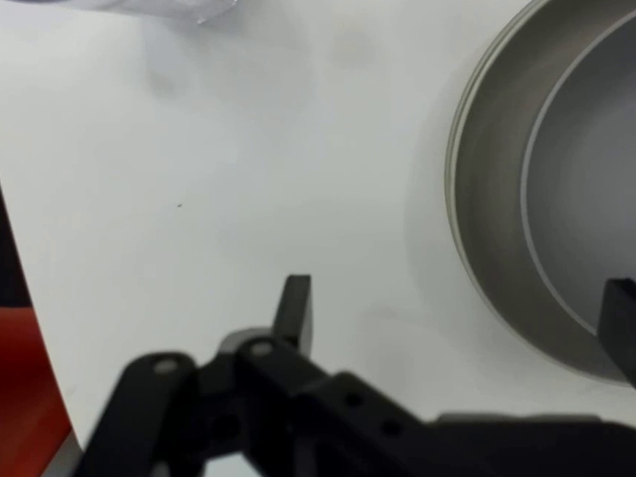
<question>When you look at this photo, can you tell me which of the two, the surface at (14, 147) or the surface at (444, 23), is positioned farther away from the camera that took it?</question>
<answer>surface at (14, 147)</answer>
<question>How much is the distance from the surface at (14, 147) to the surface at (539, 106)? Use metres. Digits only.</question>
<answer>0.313</answer>
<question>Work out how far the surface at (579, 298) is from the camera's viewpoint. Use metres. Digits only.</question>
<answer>0.301</answer>
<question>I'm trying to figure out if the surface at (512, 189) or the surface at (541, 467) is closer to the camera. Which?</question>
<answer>surface at (541, 467)</answer>
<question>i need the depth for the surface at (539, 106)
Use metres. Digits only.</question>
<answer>0.234</answer>
